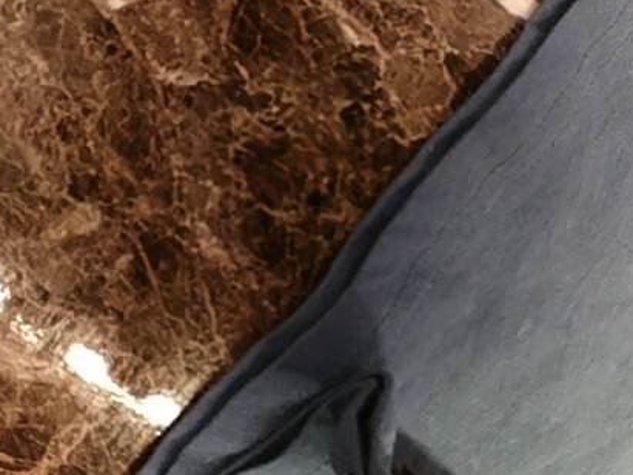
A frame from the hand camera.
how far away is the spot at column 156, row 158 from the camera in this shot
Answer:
About 0.095 m
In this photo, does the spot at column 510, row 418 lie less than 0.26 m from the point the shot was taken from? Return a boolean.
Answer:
True
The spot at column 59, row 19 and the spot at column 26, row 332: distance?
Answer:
About 0.062 m
